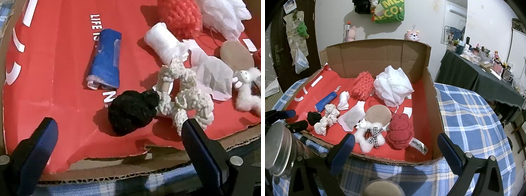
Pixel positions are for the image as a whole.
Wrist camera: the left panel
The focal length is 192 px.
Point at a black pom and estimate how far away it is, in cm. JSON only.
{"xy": [131, 113], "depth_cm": 13.2}
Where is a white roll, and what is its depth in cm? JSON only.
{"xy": [162, 41], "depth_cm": 19.7}
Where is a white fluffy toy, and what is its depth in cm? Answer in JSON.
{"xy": [252, 94], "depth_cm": 17.2}
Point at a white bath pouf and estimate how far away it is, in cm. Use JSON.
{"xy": [222, 3], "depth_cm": 21.6}
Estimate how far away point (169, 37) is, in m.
0.197
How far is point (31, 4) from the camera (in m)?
0.195
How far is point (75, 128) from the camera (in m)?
0.150
